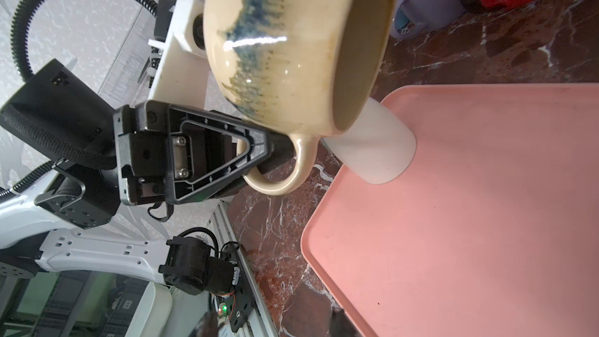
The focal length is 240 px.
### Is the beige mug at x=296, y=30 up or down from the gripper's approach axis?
up

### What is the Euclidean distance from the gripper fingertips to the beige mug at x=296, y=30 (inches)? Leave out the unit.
4.2

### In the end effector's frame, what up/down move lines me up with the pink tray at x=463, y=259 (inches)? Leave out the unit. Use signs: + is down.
2.4

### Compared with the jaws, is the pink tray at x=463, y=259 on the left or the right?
right

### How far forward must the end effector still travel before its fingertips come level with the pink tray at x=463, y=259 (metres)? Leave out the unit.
0.100

